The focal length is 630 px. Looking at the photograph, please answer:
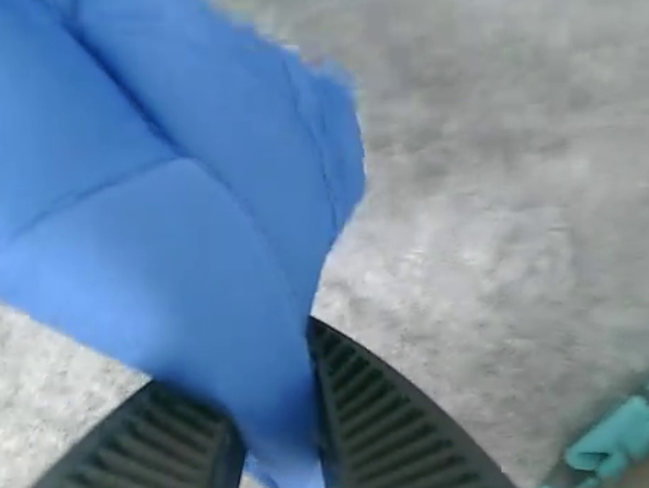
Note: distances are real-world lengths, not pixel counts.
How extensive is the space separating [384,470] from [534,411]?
6.06 inches

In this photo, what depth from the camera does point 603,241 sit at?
19.9cm

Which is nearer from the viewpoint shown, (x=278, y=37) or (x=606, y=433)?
(x=278, y=37)

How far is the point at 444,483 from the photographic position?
8.7 cm

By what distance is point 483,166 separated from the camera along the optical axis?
0.189m

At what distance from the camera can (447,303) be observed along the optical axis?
0.209 meters

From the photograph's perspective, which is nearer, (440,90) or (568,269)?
(440,90)

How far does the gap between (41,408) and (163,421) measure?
0.153m

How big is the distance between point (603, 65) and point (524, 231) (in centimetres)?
5.3

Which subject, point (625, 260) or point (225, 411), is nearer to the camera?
point (225, 411)

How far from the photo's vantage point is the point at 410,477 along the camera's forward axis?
89 mm

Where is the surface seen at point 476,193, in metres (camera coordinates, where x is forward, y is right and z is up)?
(0.192, 0.047, 0.015)

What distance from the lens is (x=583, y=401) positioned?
22.5cm

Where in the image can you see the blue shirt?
(113,198)

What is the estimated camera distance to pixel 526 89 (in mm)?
178

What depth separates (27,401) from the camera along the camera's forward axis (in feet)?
0.745

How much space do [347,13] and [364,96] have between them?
2.3 centimetres

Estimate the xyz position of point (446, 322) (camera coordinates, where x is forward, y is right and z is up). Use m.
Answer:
(0.212, 0.041, -0.026)
